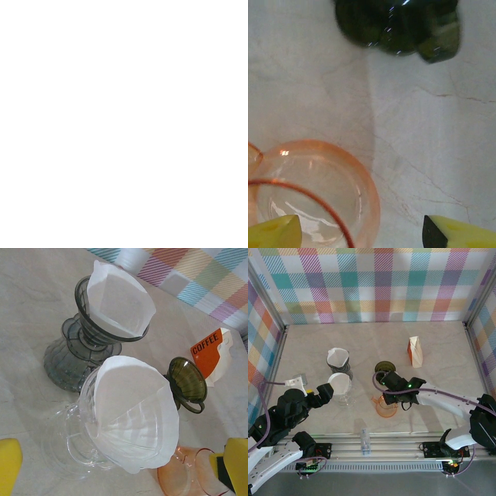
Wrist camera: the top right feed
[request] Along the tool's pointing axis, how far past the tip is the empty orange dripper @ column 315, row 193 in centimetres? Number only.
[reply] 7.2
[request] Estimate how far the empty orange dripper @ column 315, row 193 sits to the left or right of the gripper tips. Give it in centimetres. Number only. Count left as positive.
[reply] 3.5
